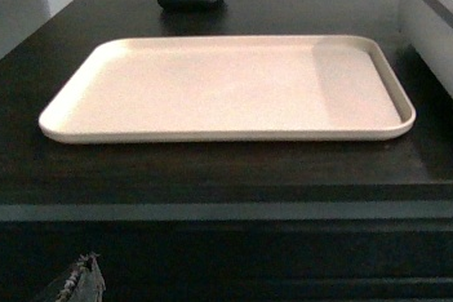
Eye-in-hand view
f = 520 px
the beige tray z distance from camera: 0.493 m.
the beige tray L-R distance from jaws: Left: 0.085 m.
